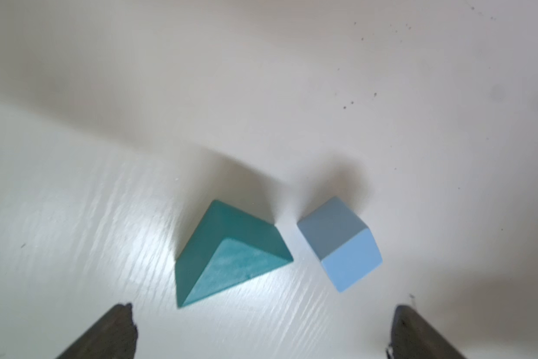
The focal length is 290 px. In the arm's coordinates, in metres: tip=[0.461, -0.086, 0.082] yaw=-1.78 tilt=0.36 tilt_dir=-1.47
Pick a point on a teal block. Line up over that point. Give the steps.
Teal block: at (236, 248)
Where the gripper would land: (235, 250)
Offset right in the image ≈ 0.000 m
Offset up in the image ≈ 0.001 m
Image right, in the arm's axes = (cos(yaw), sin(yaw)) = (cos(-1.78), sin(-1.78)) = (-0.208, -0.978)
Image up, in the arm's axes = (-sin(yaw), cos(yaw)) = (0.978, -0.208)
Move = offset right · image right + offset up · image up = 0.000 · (-0.208, -0.978) + 0.001 · (0.978, -0.208) = (0.001, 0.000) m
Target = tip + move = (0.461, -0.086) + (0.001, 0.000) = (0.462, -0.086) m
Distance to move = √(0.001² + 0.000²) = 0.001 m
Lined up before the move (within 0.02 m)? 0.001 < 0.02, so yes
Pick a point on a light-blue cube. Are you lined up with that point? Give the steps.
Light-blue cube: at (337, 233)
Where the gripper would land: (235, 250)
Offset right in the image ≈ 0.055 m
Offset up in the image ≈ -0.009 m, after correcting for the viewing angle (in raw pixels, the point is above the landing spot)
Image right, in the arm's axes = (cos(yaw), sin(yaw)) = (cos(-1.78), sin(-1.78)) = (-0.208, -0.978)
Image up, in the arm's axes = (-sin(yaw), cos(yaw)) = (0.978, -0.208)
Move = offset right · image right + offset up · image up = 0.055 · (-0.208, -0.978) + (-0.009) · (0.978, -0.208) = (-0.020, -0.052) m
Target = tip + move = (0.461, -0.086) + (-0.020, -0.052) = (0.441, -0.138) m
Distance to move = √((-0.020)² + (-0.052)²) = 0.056 m
Lined up (within 0.02 m)? 0.056 ≥ 0.02, so no
